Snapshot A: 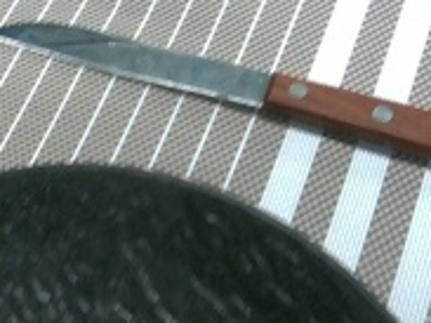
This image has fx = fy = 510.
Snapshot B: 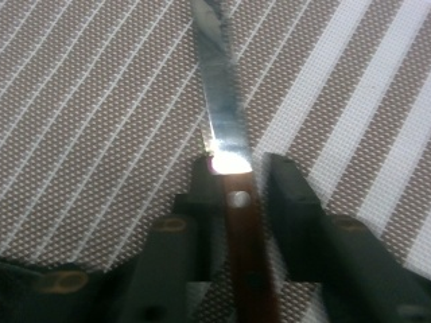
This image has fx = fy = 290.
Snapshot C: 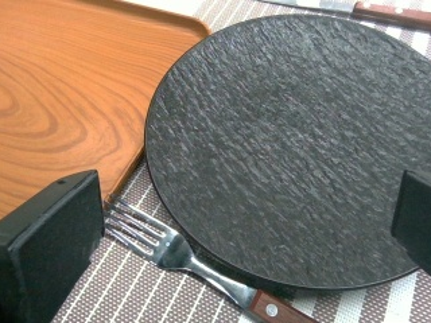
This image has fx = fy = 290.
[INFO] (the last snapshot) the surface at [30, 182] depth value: 20.6 cm
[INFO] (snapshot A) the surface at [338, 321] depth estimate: 13.1 cm
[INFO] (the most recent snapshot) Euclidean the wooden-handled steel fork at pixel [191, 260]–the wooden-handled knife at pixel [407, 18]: 26.5 cm
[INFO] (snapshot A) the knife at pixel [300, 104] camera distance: 16.7 cm
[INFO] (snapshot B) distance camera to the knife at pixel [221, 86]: 10.2 cm
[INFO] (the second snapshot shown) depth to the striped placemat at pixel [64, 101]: 11.8 cm
